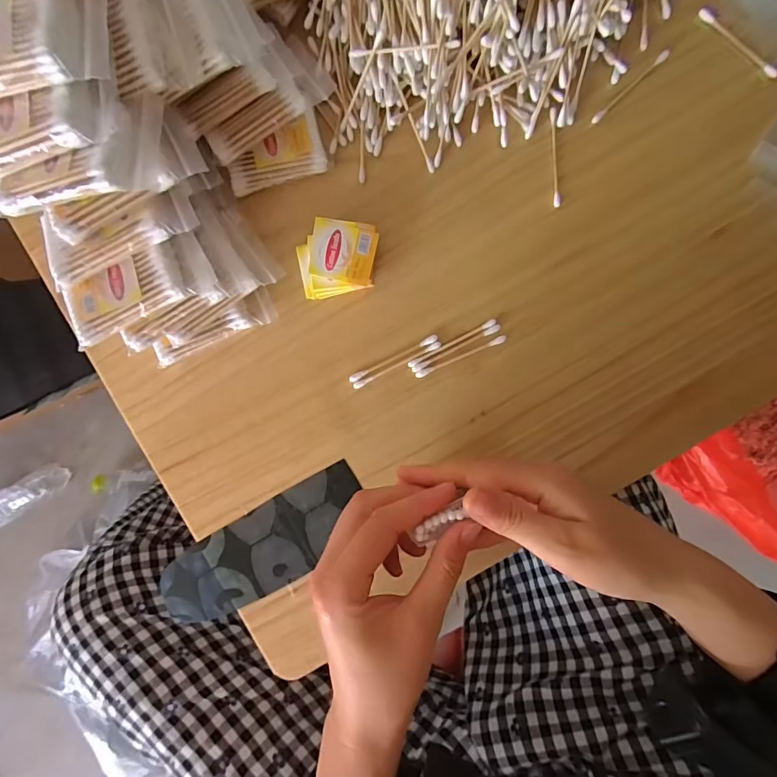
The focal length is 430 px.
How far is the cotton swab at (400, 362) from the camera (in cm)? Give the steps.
Edge pixels: (351, 385), (440, 340)
True span ≈ 7.4 cm
Span in the image = √((440 − 351)² + (385 − 340)²) = 100 px
Distance from the camera = focal length × true span / span in the image = 430 × 7.4 / 100 = 31.8 cm
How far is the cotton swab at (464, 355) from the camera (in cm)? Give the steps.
Edge pixels: (414, 375), (505, 337)
True span ≈ 7.4 cm
Span in the image = √((505 − 414)² + (375 − 337)²) = 99 px
Distance from the camera = focal length × true span / span in the image = 430 × 7.4 / 99 = 32.1 cm
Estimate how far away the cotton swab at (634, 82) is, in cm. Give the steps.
Edge pixels: (590, 124), (670, 50)
True span ≈ 7.9 cm
Span in the image = √((670 − 590)² + (124 − 50)²) = 109 px
Distance from the camera = focal length × true span / span in the image = 430 × 7.9 / 109 = 31.2 cm
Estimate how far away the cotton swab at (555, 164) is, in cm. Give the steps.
Edge pixels: (553, 107), (557, 208)
True span ≈ 7.4 cm
Span in the image = √((557 − 553)² + (208 − 107)²) = 101 px
Distance from the camera = focal length × true span / span in the image = 430 × 7.4 / 101 = 31.5 cm
